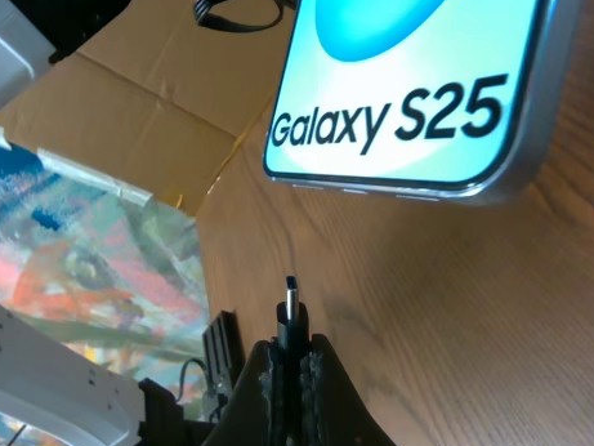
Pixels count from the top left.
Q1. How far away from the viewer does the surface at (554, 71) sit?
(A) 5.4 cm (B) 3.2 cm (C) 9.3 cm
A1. A

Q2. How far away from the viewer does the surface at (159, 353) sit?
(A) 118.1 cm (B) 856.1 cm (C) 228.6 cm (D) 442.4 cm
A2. A

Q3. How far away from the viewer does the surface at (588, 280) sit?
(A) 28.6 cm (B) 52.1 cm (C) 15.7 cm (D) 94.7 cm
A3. A

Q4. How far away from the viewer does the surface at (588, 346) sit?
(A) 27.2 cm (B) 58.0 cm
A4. A

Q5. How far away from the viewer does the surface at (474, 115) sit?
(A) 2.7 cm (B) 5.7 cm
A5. B

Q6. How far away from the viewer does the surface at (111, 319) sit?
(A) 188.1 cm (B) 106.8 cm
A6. B

